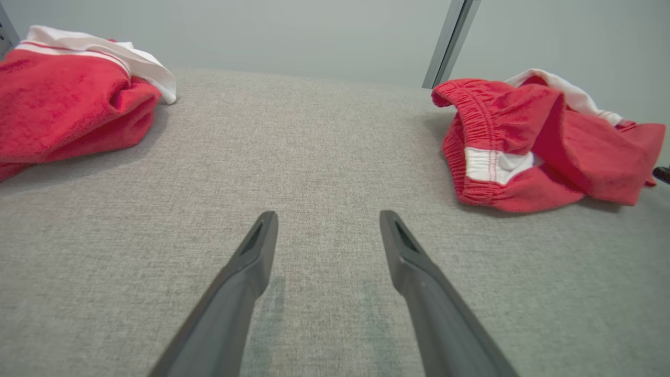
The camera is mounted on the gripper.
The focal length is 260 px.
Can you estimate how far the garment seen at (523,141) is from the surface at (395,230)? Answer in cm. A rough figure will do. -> They're about 13 cm apart.
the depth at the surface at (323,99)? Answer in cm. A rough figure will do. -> About 29 cm from the camera.
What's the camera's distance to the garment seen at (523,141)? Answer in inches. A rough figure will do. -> Roughly 6 in.
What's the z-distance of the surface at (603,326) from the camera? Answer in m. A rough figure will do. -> About 0.13 m from the camera.
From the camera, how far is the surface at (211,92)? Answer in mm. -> The depth is 278 mm.
